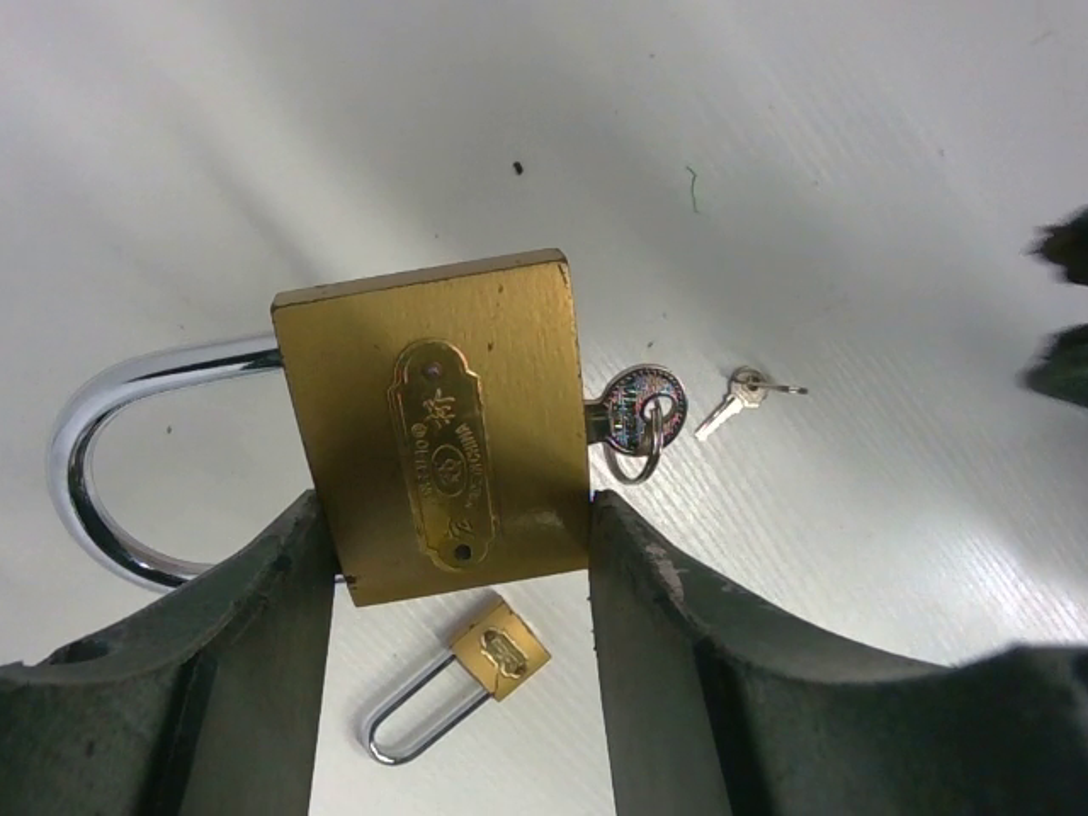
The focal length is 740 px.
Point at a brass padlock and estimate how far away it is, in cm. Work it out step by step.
Position in the image: (429, 356)
Endpoints: (306, 452), (581, 406)
Size in pixels = sqrt((581 - 306)^2 + (452 - 406)^2) = 279 px
Actual size ≈ 4.9 cm
Depth = focal length * actual size / size in pixels = 740 * 4.9 / 279 = 13.0 cm
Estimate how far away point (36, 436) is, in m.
0.235
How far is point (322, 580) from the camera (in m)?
0.127
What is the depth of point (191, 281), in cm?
23.9
